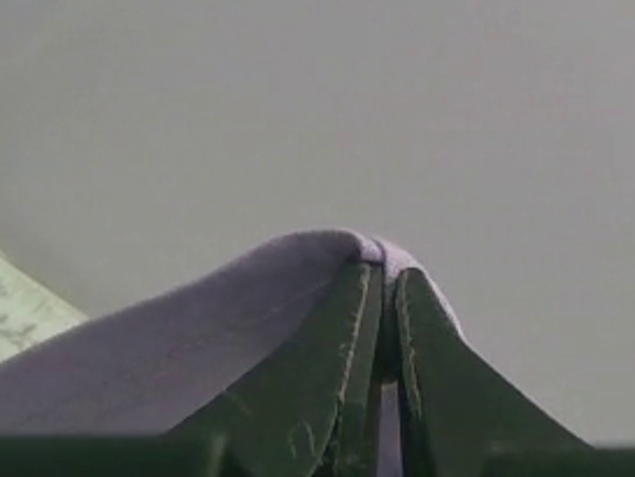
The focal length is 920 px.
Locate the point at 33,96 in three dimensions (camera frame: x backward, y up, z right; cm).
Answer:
(-67.6, 10.4, -20.6)

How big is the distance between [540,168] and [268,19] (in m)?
0.234

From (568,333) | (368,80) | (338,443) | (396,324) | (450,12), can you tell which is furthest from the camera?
(568,333)

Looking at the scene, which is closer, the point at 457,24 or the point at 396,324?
the point at 396,324

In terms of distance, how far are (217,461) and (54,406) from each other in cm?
15.9

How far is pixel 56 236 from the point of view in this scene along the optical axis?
2.522 feet

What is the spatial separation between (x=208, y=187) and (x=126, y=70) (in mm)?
116

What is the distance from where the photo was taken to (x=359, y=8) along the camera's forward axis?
604mm

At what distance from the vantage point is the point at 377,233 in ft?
2.429

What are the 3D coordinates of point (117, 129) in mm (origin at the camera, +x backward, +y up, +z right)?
(-691, 82, -148)

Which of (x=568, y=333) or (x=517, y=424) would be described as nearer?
(x=517, y=424)

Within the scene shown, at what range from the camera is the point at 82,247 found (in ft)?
2.550

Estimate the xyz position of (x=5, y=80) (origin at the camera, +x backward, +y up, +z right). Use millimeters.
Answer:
(-668, 115, -223)

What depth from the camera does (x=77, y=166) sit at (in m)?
0.718

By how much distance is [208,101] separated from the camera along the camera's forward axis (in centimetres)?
66.6

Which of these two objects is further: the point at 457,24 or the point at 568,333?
the point at 568,333

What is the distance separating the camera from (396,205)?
71.9 centimetres

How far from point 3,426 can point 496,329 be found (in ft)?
2.168

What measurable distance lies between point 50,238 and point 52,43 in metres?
0.190

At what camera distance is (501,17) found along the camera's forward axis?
59.8 centimetres

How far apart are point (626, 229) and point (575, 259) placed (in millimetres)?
51

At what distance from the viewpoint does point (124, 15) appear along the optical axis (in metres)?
0.623

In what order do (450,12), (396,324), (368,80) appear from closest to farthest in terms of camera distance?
(396,324) < (450,12) < (368,80)
